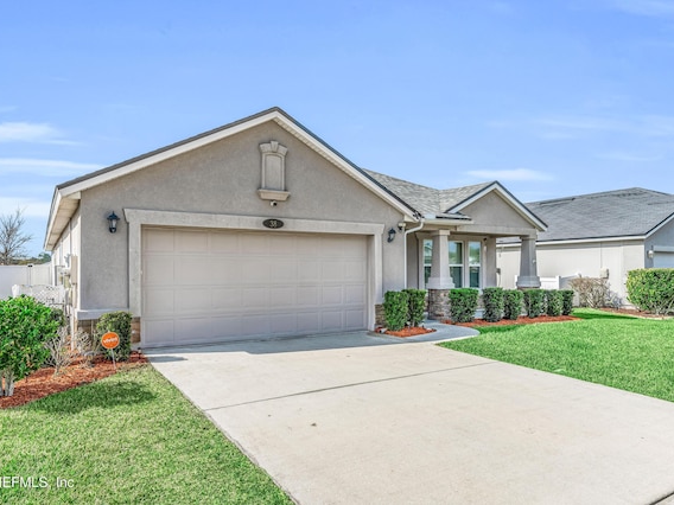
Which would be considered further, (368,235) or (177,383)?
(368,235)

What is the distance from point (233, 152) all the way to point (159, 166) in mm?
1554

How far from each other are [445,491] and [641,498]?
57.8 inches

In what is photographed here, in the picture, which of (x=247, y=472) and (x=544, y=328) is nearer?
(x=247, y=472)

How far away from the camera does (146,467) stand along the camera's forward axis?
142 inches

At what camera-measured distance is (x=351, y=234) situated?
11.0m

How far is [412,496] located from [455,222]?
10.9m

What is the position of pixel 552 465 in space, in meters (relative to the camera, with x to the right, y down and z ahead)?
(1.88, 1.86, 3.86)

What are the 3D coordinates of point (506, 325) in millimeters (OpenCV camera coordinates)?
(4859, 2096, 12663)

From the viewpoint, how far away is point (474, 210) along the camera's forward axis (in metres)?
14.5

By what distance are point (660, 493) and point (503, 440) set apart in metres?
1.27

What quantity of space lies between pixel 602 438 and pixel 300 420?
10.3ft

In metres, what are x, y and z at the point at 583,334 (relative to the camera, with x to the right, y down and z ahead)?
(5.96, 2.00, 10.72)

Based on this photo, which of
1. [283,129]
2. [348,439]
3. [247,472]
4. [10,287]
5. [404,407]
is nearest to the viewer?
[247,472]

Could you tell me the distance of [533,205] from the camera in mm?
26064

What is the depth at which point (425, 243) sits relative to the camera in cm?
1518

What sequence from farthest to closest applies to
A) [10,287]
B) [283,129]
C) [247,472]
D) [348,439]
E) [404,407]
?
1. [10,287]
2. [283,129]
3. [404,407]
4. [348,439]
5. [247,472]

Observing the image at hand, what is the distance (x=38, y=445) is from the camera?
403 cm

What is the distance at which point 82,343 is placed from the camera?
7398 mm

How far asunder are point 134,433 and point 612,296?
19457 mm

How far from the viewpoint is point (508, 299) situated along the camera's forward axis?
13.7 meters

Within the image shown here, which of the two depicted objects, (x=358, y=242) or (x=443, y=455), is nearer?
(x=443, y=455)

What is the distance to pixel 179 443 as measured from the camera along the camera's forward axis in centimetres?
411
